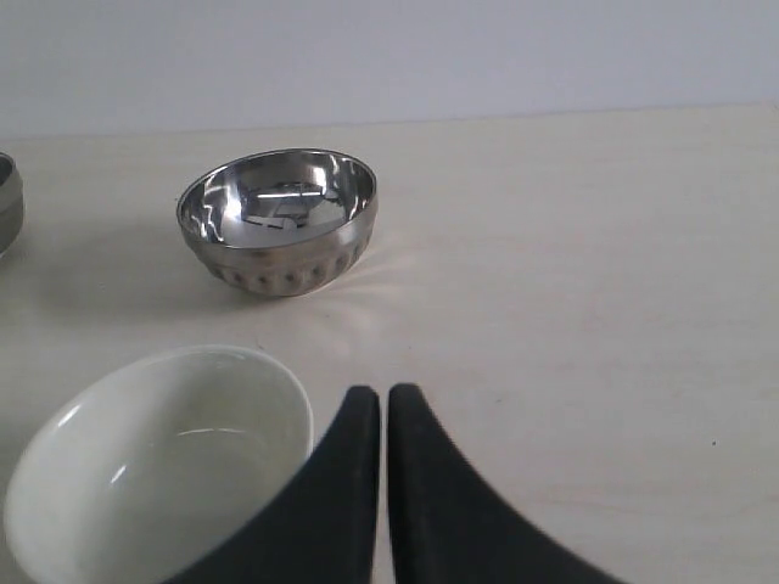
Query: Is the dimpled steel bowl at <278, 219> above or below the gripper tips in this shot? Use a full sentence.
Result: In the shot, the dimpled steel bowl at <278, 219> is above the gripper tips.
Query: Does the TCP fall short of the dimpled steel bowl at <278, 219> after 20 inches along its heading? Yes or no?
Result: no
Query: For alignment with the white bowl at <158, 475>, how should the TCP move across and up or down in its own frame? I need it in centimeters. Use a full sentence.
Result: The in-plane displacement from the gripper axis to the white bowl at <158, 475> amounts to 11.4 centimeters left and 13.3 centimeters down.
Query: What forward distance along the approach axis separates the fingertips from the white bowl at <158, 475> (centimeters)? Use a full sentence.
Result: The gripper's remaining advance to be level with the white bowl at <158, 475> is 15.0 centimeters.
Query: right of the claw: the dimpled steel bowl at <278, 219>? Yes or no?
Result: no
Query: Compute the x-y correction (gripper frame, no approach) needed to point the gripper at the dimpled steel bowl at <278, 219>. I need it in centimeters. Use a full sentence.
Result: The sideways and vertical offset from the gripper's axis to the dimpled steel bowl at <278, 219> is 7.7 centimeters left and 4.9 centimeters down.
